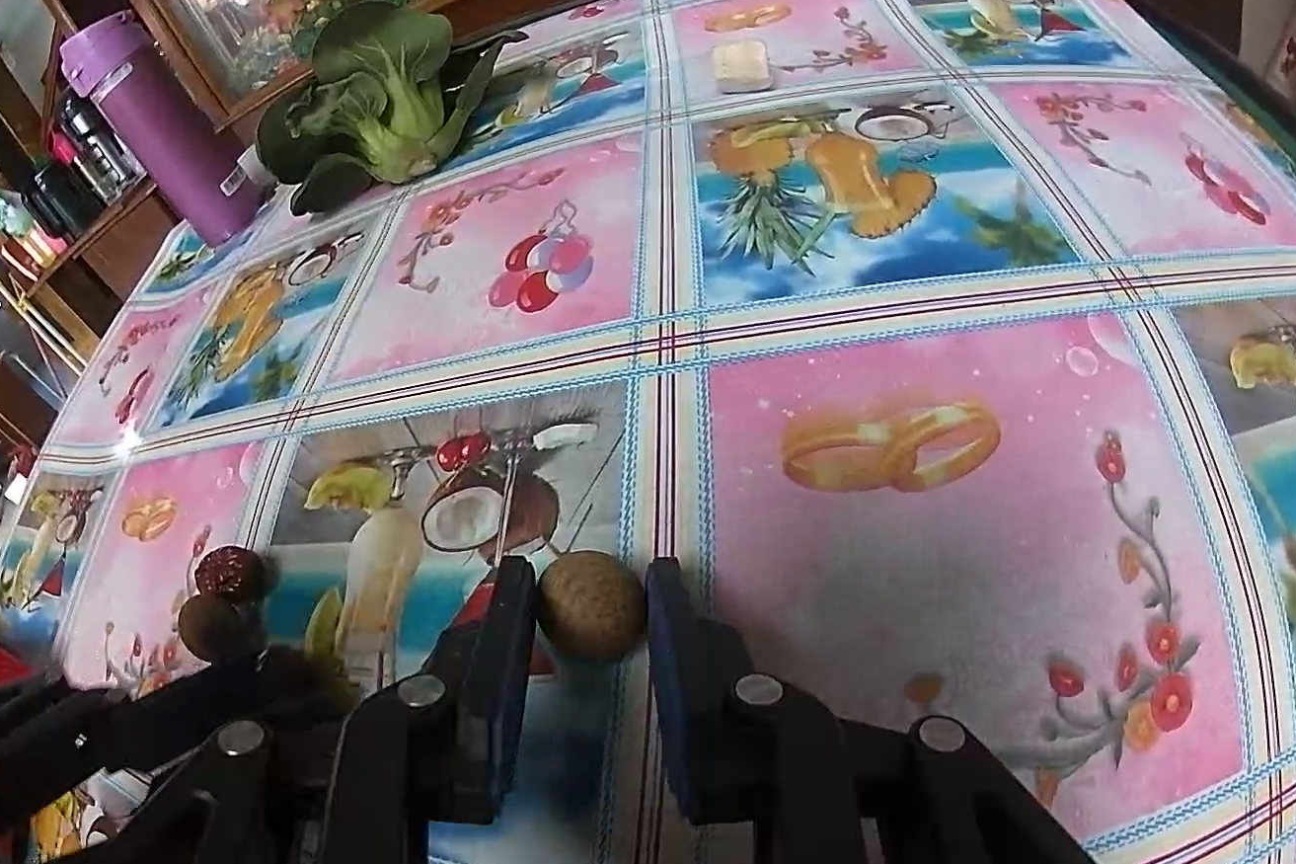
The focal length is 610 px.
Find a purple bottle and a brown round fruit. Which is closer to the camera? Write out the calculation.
Purple bottle: pixel (127, 72), depth ≈ 28.4 cm
Brown round fruit: pixel (593, 597), depth ≈ 11.2 cm
Compare the depths: 11.2 < 28.4
Closer to the camera: brown round fruit
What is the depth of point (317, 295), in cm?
27.1
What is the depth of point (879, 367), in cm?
14.2
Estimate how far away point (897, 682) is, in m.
0.099
